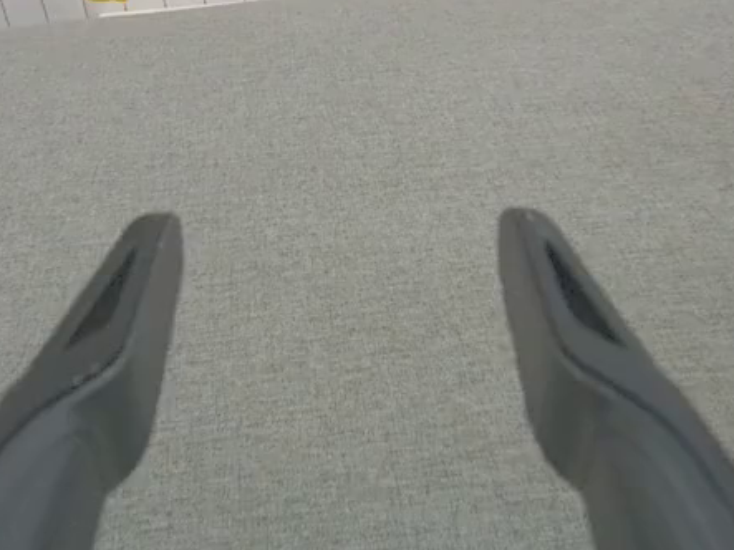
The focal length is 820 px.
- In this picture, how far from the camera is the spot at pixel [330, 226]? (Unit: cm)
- around 29.9 cm
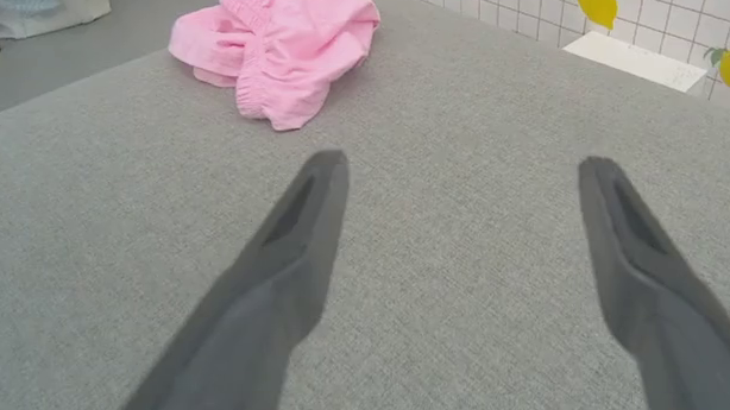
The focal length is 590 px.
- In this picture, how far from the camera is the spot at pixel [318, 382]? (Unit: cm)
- around 27.8 cm
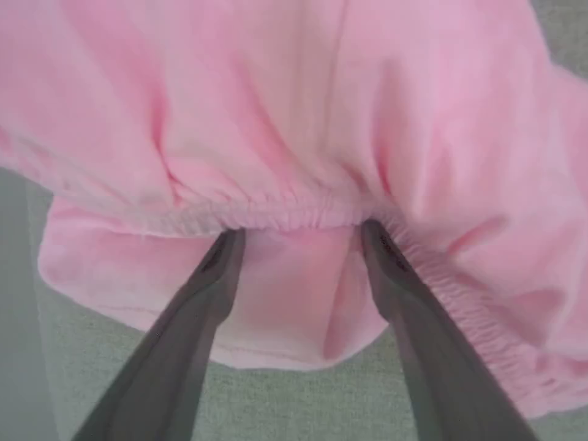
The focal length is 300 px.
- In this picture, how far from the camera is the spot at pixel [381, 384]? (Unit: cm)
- around 12.7 cm
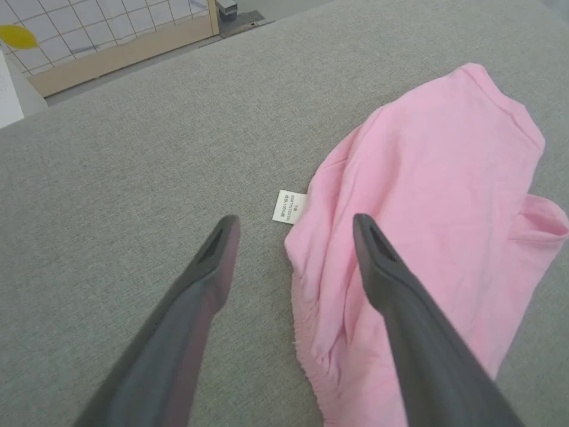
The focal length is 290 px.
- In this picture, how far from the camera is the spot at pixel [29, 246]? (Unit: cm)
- around 19.8 cm
